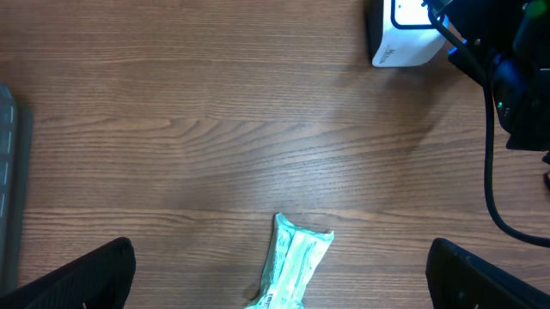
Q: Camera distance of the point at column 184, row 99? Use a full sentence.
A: From the lens, the point at column 184, row 99 is about 390 mm away.
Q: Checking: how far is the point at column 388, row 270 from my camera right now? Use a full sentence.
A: The point at column 388, row 270 is at a depth of 370 mm.
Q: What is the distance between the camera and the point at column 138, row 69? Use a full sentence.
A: From the viewpoint of this photo, the point at column 138, row 69 is 393 mm away.
